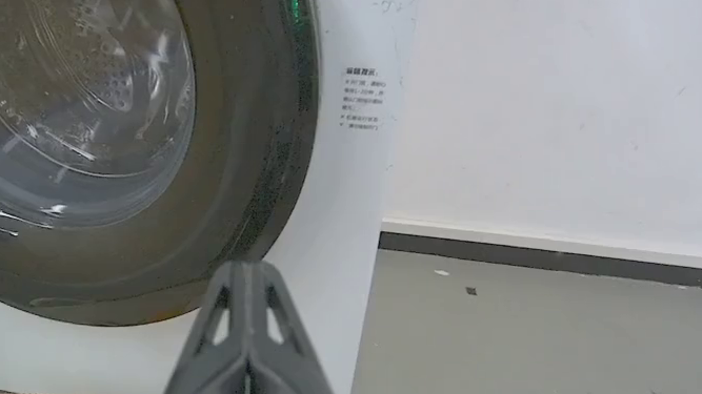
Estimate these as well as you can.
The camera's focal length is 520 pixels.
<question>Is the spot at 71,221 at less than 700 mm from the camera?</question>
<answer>yes</answer>
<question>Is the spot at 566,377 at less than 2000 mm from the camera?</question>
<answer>yes</answer>
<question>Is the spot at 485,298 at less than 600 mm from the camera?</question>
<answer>no</answer>
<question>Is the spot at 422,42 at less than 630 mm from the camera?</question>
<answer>no</answer>
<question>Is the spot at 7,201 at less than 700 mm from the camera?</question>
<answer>yes</answer>
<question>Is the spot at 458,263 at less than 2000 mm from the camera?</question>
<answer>yes</answer>
